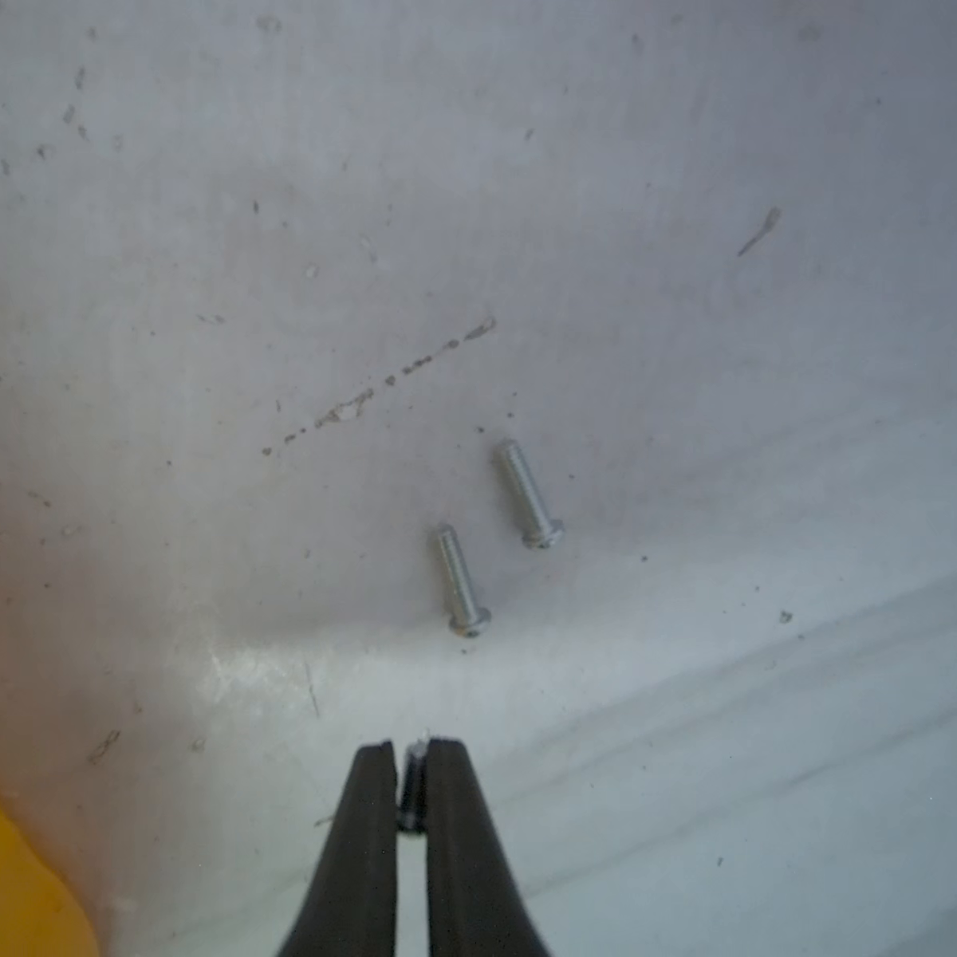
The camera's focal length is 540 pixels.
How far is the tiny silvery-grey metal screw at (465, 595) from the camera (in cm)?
12.4
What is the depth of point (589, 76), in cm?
10.8
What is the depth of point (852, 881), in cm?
17.1
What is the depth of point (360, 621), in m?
0.12
